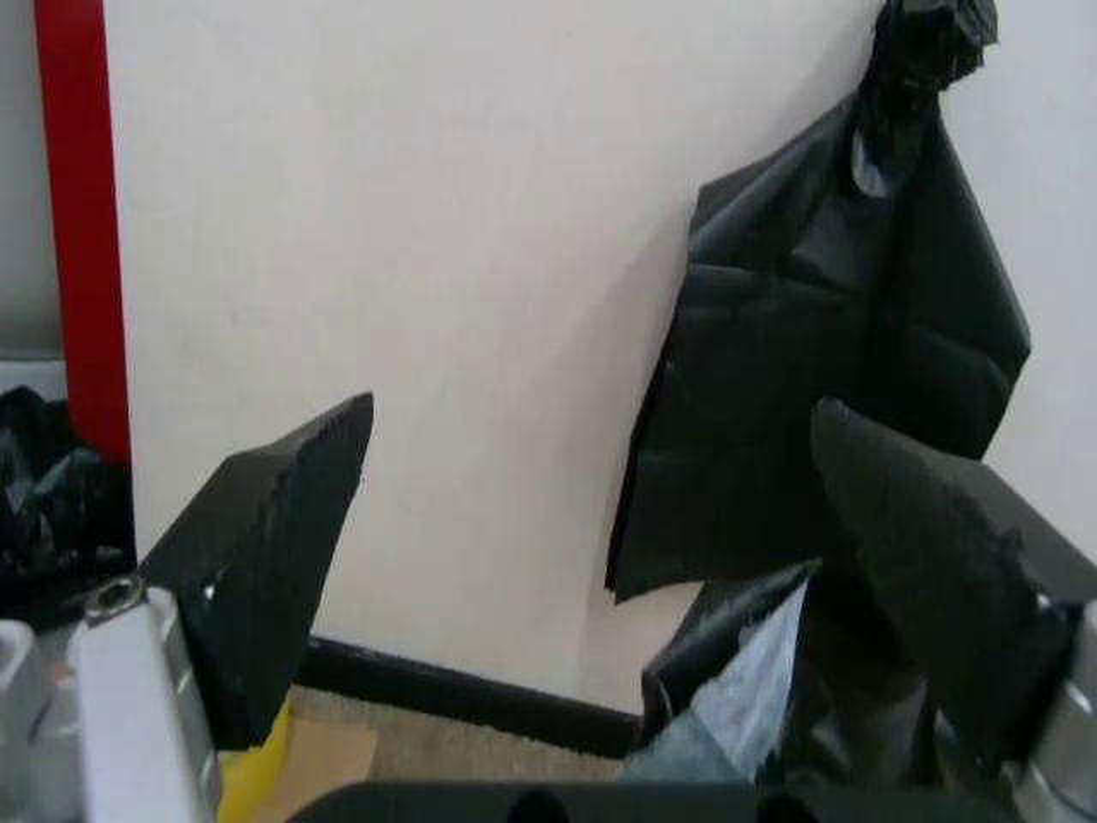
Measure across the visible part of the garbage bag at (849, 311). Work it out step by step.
Real size ~ 27.3 cm
Opposite edges: (688, 267), (1023, 360)
Size in the image = sqrt((1023 - 688)**2 + (360 - 267)**2) = 348 px
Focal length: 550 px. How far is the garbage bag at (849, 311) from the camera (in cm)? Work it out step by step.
Distance from the camera = focal length * real size / size in the image = 550 * 27.3 / 348 = 43.1 cm
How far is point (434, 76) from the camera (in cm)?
43.5
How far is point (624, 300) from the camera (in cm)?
48.8
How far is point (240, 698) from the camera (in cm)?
7.8
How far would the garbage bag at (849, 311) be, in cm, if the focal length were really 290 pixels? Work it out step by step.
Distance from the camera = focal length * real size / size in the image = 290 * 27.3 / 348 = 22.8 cm
